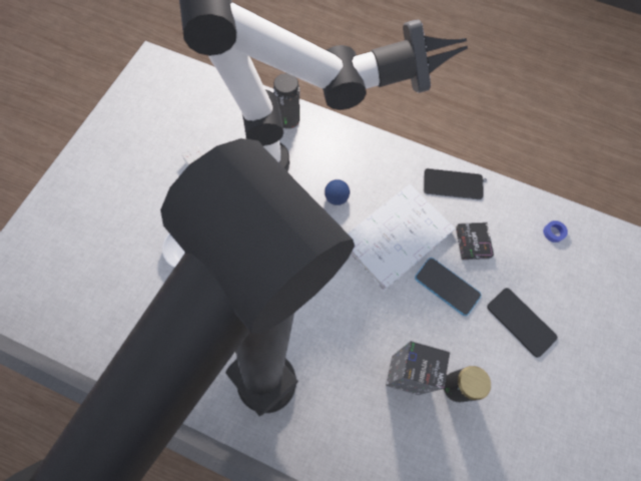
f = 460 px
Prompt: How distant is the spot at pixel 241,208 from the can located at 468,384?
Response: 29.9 inches

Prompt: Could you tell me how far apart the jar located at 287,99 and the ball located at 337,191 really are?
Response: 10.2 inches

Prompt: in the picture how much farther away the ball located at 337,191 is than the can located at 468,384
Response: 8.5 inches

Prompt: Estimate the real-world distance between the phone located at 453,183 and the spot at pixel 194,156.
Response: 26.4 inches

